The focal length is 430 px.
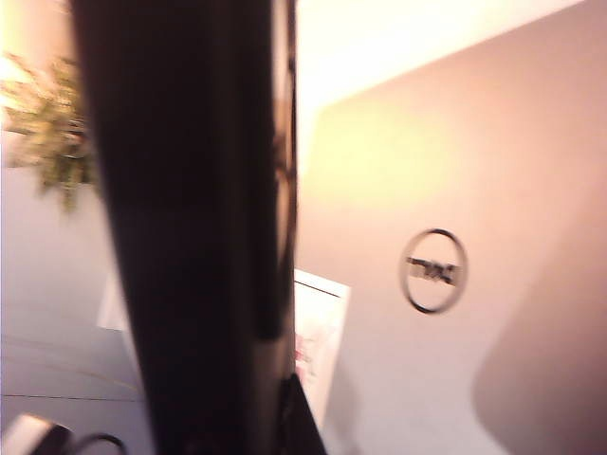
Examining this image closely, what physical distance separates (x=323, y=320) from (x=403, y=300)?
0.248 ft

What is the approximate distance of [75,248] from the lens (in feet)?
3.336

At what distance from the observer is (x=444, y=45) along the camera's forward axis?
10.16 inches

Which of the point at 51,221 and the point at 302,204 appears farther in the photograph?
the point at 51,221

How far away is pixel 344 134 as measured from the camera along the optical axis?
30.4cm

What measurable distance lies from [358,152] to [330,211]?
4.6 centimetres

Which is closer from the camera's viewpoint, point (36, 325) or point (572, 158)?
point (572, 158)

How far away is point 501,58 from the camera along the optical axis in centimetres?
19.4

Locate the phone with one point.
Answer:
(189, 227)

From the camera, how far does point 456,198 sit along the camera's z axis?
7.83 inches

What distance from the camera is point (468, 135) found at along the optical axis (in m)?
0.202

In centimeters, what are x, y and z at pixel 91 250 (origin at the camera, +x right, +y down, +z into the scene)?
(-51.6, 5.9, 102.8)

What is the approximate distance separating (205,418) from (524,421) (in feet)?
0.395

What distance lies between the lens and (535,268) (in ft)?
0.519

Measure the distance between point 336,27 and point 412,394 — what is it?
1.100 feet

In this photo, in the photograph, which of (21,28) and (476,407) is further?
(21,28)

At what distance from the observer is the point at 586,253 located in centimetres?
14.4

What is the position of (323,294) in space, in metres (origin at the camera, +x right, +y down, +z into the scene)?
(0.010, 0.045, 0.283)
